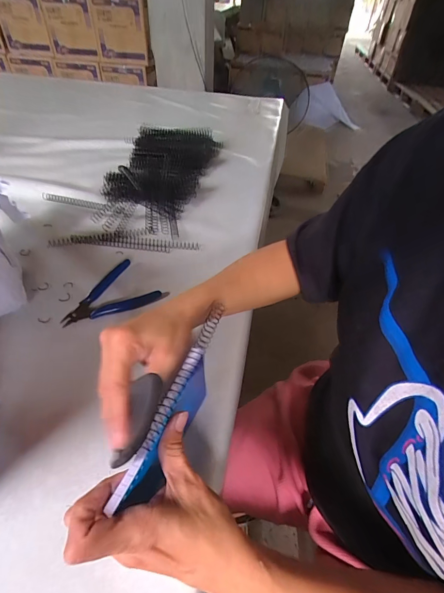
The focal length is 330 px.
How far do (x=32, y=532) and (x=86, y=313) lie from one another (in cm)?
22.4

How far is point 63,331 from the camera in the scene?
39.5cm

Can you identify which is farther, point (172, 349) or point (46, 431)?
point (46, 431)

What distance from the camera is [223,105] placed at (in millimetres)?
1063

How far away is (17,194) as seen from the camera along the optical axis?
1.956ft

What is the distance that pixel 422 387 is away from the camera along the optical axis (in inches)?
9.74

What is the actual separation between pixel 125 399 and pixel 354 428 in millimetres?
202

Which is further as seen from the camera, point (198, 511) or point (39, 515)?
point (39, 515)

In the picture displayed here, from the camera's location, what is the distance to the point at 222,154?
0.78 m

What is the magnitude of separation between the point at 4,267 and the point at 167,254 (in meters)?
0.21

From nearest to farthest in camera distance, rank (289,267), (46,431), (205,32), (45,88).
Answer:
(46,431)
(289,267)
(45,88)
(205,32)

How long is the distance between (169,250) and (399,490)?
1.332 ft

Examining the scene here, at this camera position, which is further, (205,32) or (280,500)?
(205,32)

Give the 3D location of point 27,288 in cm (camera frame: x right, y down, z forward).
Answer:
(-26.5, -1.0, 44.3)

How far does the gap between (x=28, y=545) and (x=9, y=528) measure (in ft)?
0.07

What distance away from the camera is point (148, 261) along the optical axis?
489 millimetres

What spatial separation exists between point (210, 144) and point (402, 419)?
0.71 m

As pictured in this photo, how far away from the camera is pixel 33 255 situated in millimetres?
492

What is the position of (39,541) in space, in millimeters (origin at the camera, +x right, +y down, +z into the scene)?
(-141, 188, 250)

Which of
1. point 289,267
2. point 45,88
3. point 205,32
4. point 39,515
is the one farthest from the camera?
point 205,32

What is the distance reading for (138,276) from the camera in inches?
18.18

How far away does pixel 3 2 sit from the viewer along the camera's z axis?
5.119ft

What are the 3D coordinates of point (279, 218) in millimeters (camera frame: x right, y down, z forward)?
(377, -506, 2115)
